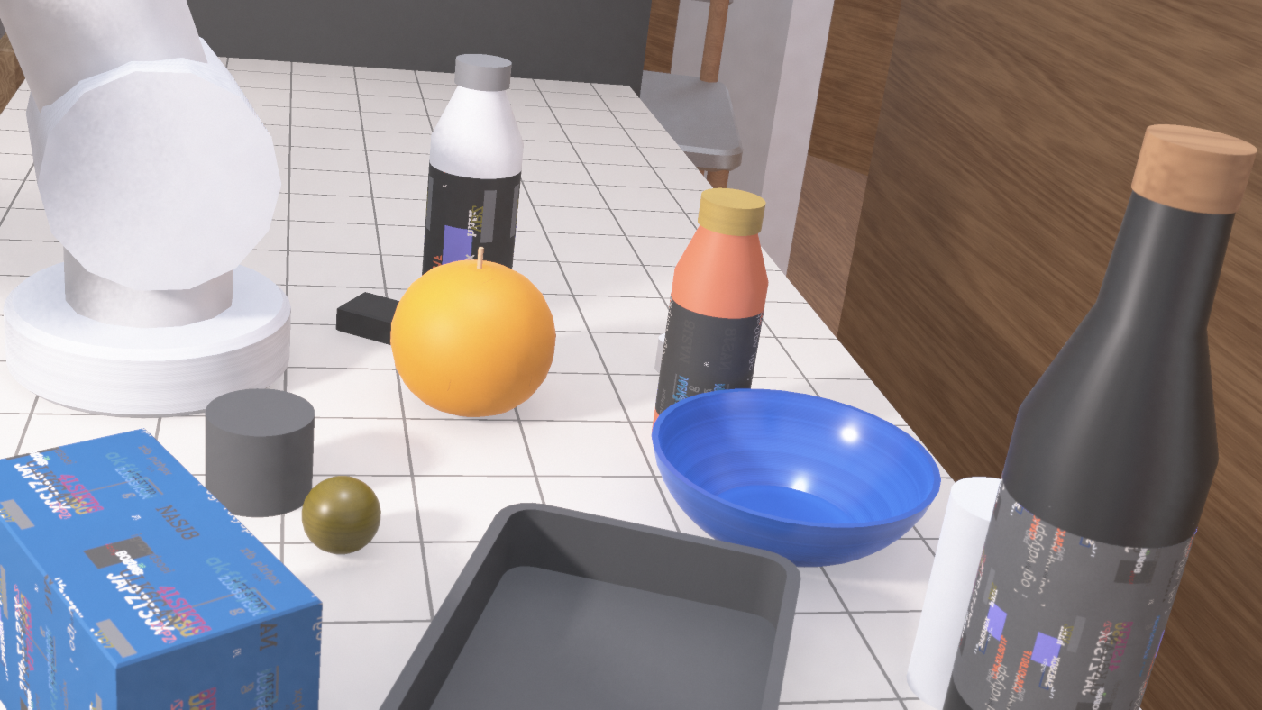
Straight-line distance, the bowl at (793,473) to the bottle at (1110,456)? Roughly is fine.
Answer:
Approx. 10 in
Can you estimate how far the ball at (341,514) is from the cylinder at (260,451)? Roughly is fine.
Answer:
Approx. 2 in
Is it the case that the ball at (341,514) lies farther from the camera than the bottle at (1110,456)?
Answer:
Yes
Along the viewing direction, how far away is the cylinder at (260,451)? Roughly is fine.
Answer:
Approx. 23 in
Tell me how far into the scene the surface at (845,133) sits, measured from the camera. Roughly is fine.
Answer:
Approx. 140 in
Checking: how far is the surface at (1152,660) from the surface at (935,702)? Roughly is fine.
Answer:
Approx. 4 in
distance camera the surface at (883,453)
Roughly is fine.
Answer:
Approx. 26 in
